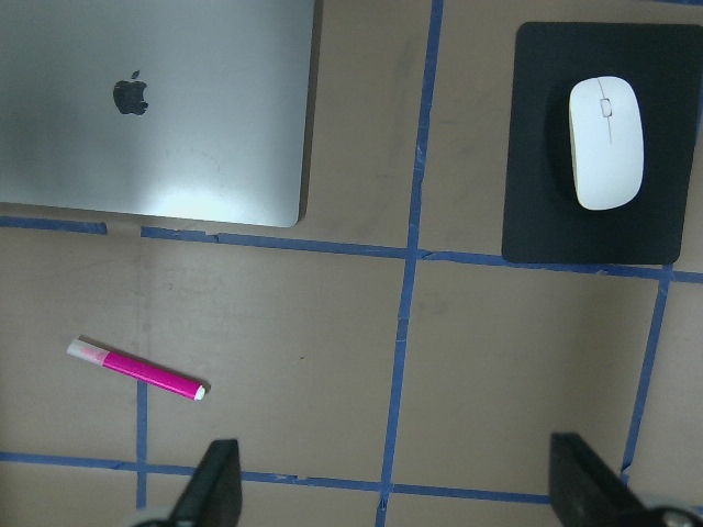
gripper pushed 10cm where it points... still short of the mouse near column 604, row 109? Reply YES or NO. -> YES.
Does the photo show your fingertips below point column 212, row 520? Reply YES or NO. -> NO.
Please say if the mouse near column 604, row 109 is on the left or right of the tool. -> Right.
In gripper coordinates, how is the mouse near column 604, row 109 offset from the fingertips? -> 19.2cm to the right, then 16.0cm up, then 26.9cm forward.
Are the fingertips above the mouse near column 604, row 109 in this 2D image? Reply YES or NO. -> NO.
